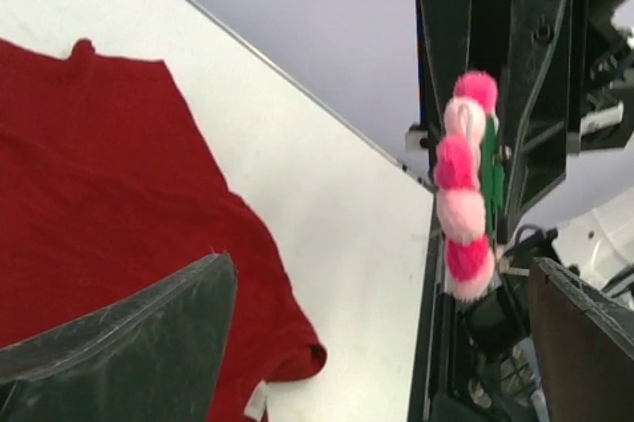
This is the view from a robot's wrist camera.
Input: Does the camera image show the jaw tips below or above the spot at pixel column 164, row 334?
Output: The jaw tips appear above the spot at pixel column 164, row 334 in the camera image.
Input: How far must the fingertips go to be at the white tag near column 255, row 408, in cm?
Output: Roughly 30cm.
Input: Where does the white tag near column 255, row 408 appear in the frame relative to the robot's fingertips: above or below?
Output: The white tag near column 255, row 408 appears below the robot's fingertips in the frame.
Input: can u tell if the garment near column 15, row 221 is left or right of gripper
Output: Hmm, left.
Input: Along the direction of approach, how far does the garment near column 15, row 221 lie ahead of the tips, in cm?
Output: 14cm.
